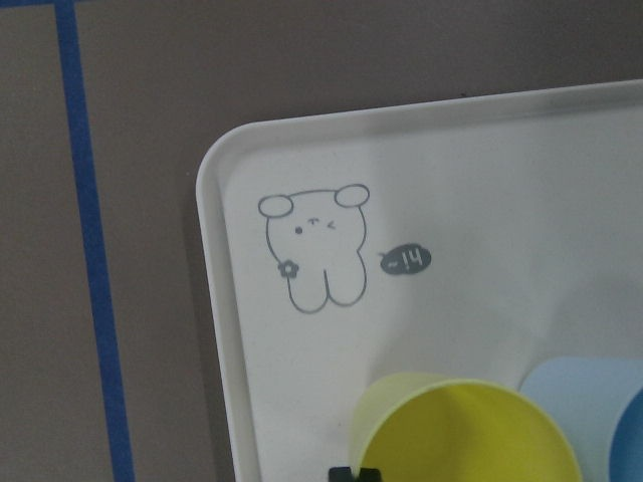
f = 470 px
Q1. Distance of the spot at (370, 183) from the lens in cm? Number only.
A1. 25.4

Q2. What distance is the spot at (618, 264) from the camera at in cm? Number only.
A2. 26.8

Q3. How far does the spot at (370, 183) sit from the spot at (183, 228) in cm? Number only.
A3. 10.2

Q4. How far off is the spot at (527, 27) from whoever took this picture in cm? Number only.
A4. 27.3

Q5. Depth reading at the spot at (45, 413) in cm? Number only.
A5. 22.9

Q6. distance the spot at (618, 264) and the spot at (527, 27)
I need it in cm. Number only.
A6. 14.7

